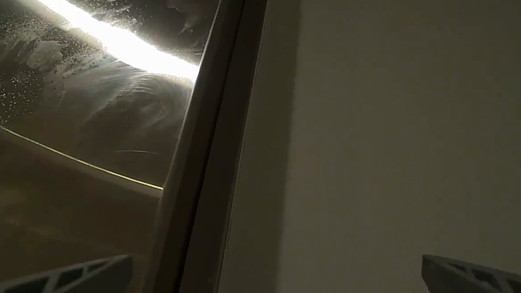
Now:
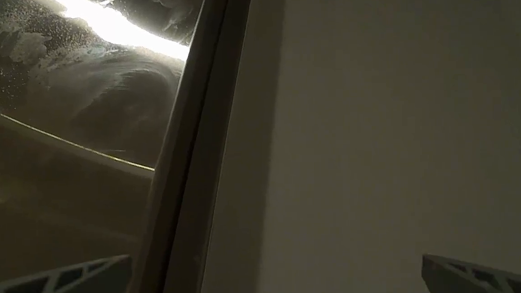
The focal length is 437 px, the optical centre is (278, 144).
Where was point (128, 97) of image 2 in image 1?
[144, 98]
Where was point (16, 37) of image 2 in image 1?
[33, 45]
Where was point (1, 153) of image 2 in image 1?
[15, 156]
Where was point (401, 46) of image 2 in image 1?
[420, 47]
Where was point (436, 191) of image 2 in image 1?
[462, 191]
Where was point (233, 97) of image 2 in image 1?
[250, 102]
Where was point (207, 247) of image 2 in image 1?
[223, 251]
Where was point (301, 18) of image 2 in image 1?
[317, 23]
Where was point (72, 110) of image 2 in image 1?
[86, 112]
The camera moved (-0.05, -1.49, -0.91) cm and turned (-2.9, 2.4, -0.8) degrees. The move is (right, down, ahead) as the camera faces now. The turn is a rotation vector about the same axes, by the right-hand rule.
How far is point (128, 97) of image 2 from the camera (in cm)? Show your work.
Same point in image 1: (144, 98)
Lens distortion: small
Corrected for the turn = (144, 98) rotated by (2.9, -2.4, 0.8) degrees = (124, 73)
Parallax in y = 73 - 97 = -24 px
Pixels from centre = 73 - 144 = -71 px
Depth = (focal length * move down - pixels from centre * move ahead) / parallax = (437 * (-1.49) - (-71) * (-0.91)) / (-24) = (-651.13 - 64.61) / (-24) = -715.74 / (-24) = 29.8 cm
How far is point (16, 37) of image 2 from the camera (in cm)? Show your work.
Same point in image 1: (33, 45)
Lens distortion: too large to triangulate
Depth by eye ≈ 36.1 cm
